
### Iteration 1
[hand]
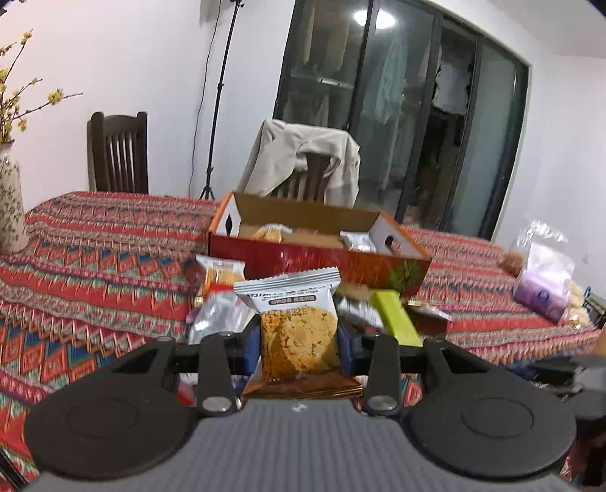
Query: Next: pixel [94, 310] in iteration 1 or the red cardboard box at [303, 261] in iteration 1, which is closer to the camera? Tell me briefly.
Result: Pixel [94, 310] in iteration 1, it seems.
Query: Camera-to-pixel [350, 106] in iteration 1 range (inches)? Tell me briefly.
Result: The depth is 74.3 inches.

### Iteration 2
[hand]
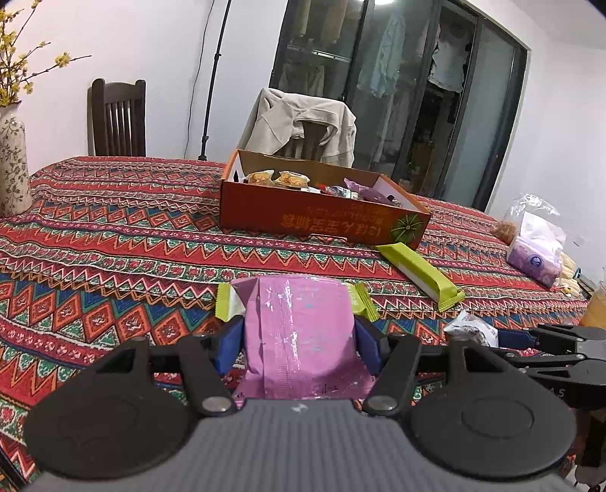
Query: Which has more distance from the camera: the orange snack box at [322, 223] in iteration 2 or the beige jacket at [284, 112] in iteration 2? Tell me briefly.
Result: The beige jacket is further.

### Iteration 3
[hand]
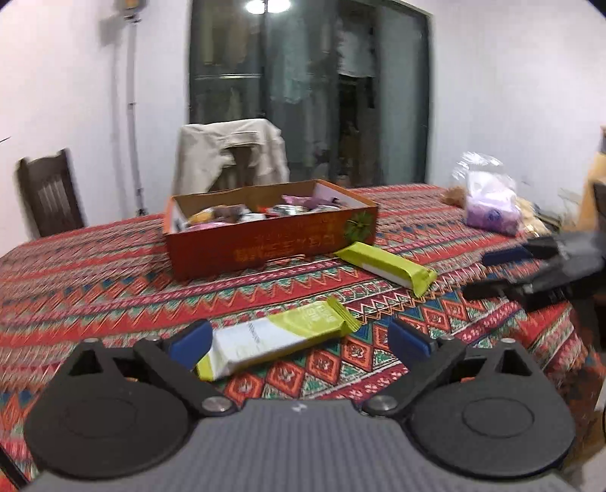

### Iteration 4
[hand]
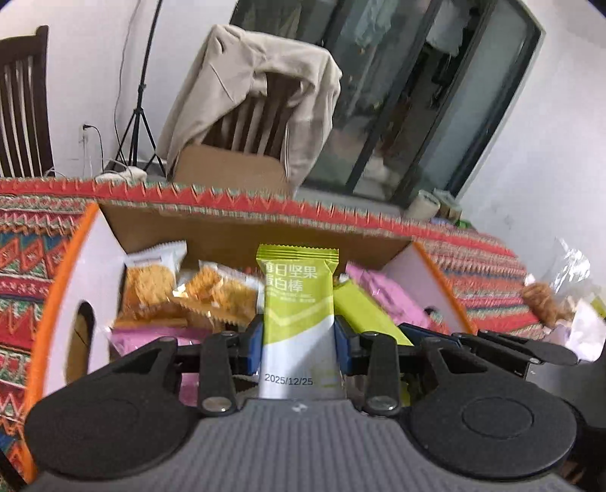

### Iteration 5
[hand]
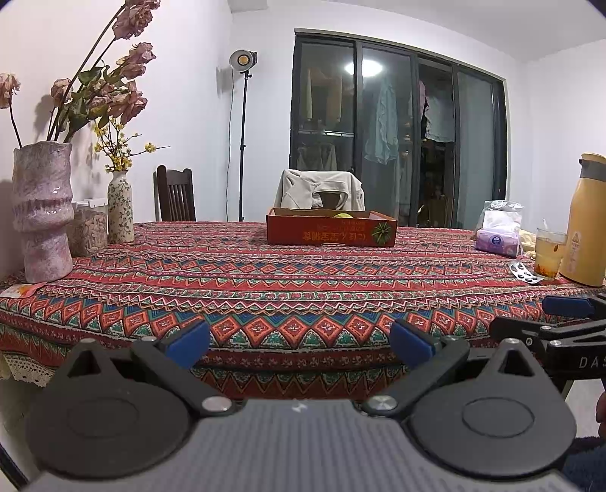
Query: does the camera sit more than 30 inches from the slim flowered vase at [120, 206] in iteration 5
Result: No.
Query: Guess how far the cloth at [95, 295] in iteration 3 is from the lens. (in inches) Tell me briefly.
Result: The cloth at [95, 295] in iteration 3 sits about 12.2 inches away.
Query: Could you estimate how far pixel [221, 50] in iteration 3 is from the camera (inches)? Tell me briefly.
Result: It's about 65.1 inches away.
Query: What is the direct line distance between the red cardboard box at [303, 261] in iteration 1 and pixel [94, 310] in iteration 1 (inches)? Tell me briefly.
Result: That's roughly 10.7 inches.
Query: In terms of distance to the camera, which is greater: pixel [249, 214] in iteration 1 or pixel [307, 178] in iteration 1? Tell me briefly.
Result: It's pixel [307, 178] in iteration 1.
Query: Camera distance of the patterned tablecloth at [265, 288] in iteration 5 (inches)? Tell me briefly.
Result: 15.4 inches, roughly.
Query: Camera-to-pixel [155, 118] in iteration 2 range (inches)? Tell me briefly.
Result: It's about 44.4 inches away.
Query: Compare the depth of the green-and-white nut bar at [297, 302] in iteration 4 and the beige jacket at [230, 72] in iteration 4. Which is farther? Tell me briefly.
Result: The beige jacket is the more distant one.
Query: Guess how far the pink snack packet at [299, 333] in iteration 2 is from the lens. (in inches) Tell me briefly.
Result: Roughly 5.1 inches.
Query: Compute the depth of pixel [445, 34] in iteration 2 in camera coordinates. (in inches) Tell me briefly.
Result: About 76.4 inches.
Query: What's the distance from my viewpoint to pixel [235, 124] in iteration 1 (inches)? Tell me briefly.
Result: That's 65.8 inches.
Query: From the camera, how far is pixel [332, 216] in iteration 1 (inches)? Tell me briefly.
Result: Somewhere near 22.8 inches.
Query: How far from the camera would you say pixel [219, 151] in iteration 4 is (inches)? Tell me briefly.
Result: I'd say 35.0 inches.
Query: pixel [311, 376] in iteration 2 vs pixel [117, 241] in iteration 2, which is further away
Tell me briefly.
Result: Looks like pixel [117, 241] in iteration 2.
